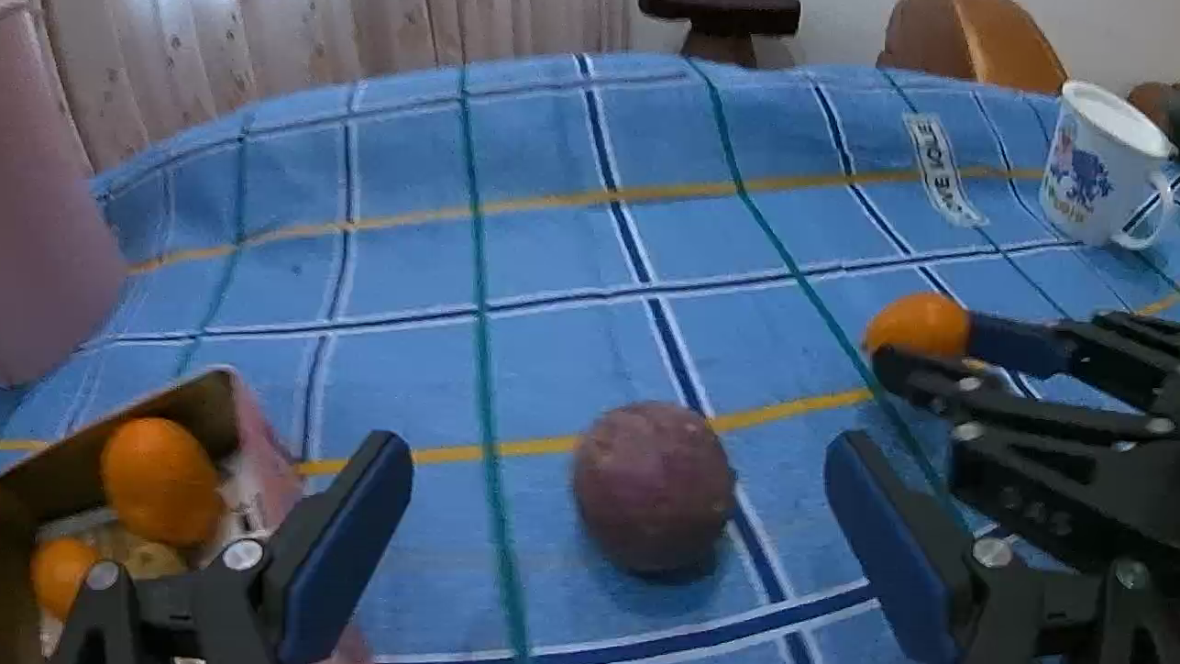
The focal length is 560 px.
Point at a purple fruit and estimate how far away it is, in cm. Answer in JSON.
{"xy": [649, 479], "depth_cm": 14.0}
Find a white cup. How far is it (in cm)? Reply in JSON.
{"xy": [1092, 193], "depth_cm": 28.5}
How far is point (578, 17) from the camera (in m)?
1.966
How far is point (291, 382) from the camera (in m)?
0.215
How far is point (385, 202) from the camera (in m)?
0.309
